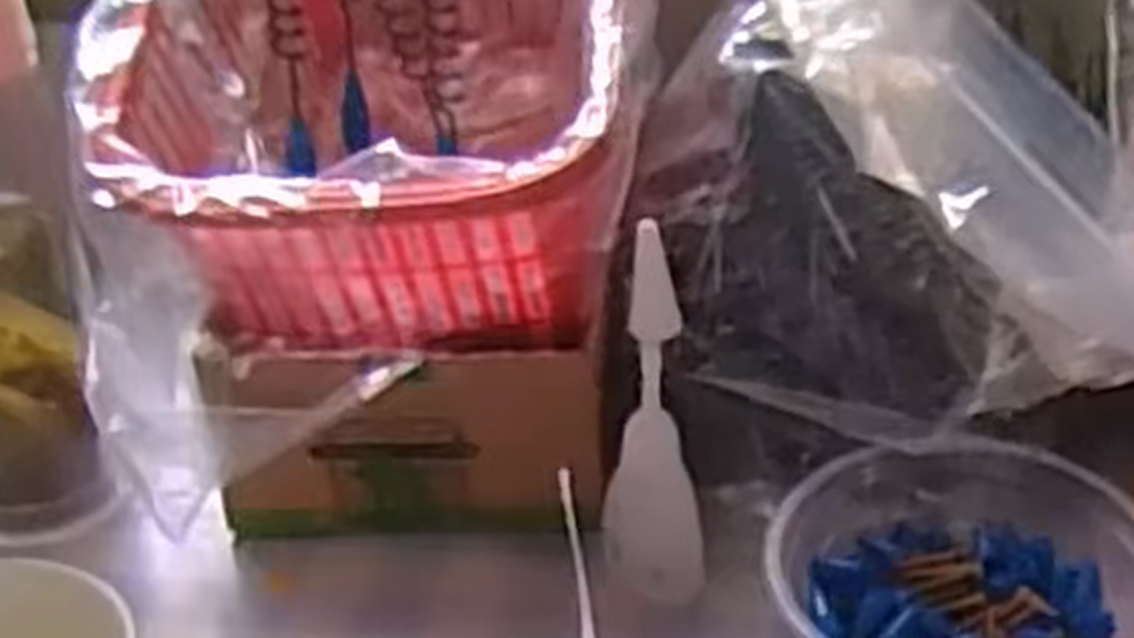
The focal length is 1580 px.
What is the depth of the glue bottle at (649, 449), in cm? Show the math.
Edges: (639, 220), (677, 604)
Actual size ≈ 11.5 cm
Apparent size = √((677 − 639)² + (604 − 220)²) = 386 px
Distance from the camera = focal length × actual size ÷ apparent size = 1580 × 11.5 ÷ 386 = 47.1 cm
